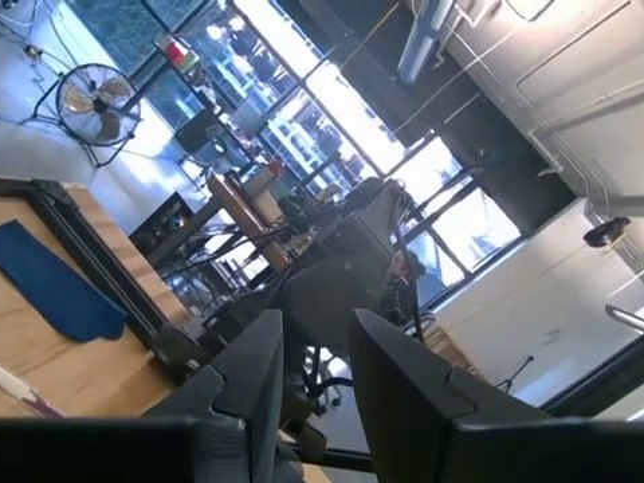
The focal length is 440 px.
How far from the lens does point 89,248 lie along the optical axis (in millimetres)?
653

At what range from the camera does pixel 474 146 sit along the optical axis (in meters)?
4.53

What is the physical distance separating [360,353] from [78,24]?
526.7 centimetres

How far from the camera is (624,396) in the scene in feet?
1.91

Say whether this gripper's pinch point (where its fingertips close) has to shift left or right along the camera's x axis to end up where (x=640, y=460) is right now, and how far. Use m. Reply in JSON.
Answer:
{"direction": "right", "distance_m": 0.026}

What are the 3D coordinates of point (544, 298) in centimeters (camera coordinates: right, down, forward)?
(219.1, 56.9, 450.1)

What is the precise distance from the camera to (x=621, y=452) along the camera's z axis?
0.122 feet

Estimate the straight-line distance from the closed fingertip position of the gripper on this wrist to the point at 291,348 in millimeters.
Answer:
284

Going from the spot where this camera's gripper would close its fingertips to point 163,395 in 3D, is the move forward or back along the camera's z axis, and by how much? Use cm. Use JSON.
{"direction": "forward", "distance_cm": 47.0}

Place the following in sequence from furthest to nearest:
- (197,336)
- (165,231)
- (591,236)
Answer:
(591,236), (165,231), (197,336)

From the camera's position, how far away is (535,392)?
447.7 cm

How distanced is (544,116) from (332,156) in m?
1.95

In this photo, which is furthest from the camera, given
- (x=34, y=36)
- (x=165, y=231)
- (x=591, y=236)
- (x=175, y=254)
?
(x=591, y=236)

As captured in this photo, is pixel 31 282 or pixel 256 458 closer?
pixel 256 458

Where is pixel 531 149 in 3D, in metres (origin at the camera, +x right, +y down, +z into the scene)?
(2.068, -0.911, 4.500)

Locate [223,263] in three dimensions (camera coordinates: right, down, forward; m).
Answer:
(-0.691, 0.154, 2.978)

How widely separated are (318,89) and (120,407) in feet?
14.24

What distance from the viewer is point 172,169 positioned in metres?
4.40

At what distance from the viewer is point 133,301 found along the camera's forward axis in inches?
25.59

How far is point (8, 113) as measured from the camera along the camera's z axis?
2.54m

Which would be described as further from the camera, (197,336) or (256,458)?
(197,336)

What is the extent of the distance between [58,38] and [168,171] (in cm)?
161.0

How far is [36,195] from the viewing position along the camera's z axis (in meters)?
0.63

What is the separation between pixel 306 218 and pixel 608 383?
1582 millimetres

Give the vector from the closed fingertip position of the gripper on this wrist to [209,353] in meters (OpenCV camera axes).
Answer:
(-0.165, 0.144, 0.513)

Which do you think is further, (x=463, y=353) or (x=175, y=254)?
(x=463, y=353)

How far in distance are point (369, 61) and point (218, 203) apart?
10.436ft
